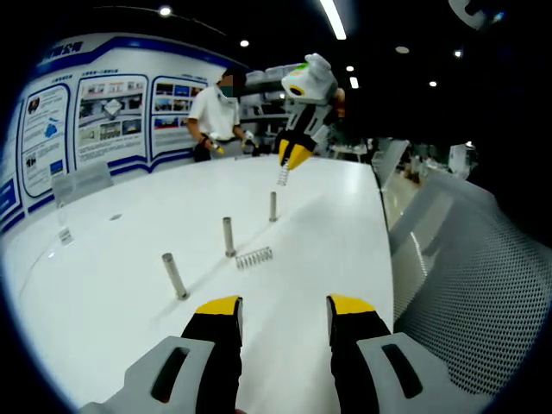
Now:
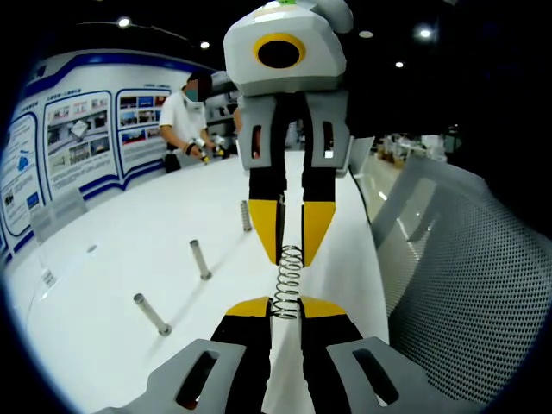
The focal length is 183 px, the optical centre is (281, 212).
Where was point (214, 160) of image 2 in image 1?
[244, 157]
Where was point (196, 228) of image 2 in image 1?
[226, 210]
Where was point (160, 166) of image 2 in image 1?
[189, 155]
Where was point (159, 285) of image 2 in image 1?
[182, 255]
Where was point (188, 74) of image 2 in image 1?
[224, 70]
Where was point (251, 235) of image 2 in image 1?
[276, 225]
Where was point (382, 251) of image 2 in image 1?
[395, 259]
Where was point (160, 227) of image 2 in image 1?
[189, 207]
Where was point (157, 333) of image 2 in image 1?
[174, 296]
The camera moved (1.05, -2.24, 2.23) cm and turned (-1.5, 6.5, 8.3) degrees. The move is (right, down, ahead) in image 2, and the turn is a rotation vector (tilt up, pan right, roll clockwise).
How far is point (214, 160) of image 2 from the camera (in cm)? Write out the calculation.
In image 1: (244, 157)
Lens distortion: small
With the camera's turn undone = (244, 157) rotated by (1.5, -6.5, -8.3) degrees = (213, 158)
Shift in y = 158 - 160 = -2 px, too small to triangulate
Depth by eye ≈ 132.8 cm
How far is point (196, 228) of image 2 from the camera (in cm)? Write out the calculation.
In image 1: (226, 210)
Lens distortion: too large to triangulate
Depth by eye ≈ 35.4 cm
